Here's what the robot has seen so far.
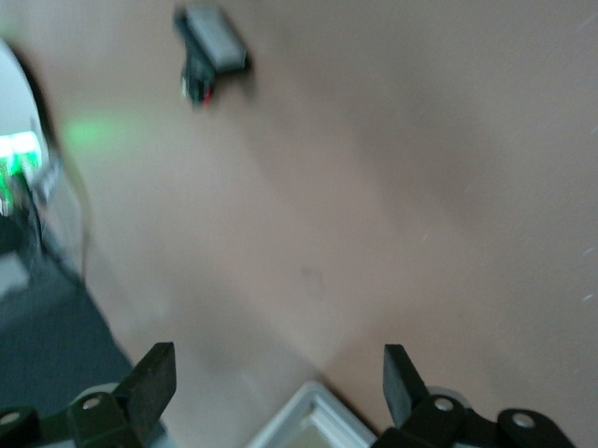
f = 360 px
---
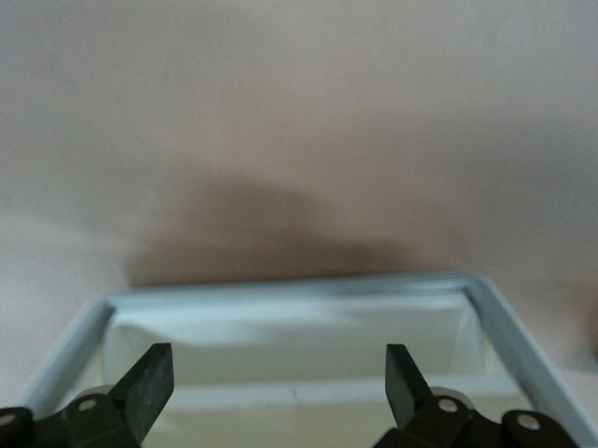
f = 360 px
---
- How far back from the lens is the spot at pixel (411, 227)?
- 242 mm
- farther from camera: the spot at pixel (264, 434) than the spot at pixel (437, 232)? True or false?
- false
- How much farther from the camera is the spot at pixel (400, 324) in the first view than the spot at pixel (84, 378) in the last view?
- 39 mm
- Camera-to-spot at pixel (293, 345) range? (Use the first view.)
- 339 mm
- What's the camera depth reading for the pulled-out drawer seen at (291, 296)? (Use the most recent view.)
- 255 mm
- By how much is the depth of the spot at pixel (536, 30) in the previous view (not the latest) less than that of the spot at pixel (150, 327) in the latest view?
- 105 mm
